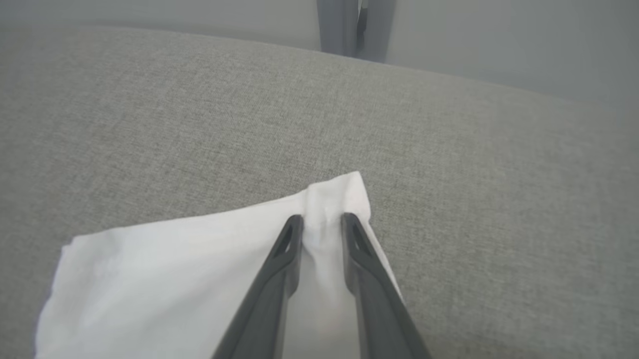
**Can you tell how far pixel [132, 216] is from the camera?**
11.6 cm

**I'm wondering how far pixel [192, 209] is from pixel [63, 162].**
8.4 cm

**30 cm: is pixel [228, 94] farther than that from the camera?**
no

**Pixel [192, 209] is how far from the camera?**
11.5 cm

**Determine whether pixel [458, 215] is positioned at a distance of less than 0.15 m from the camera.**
yes

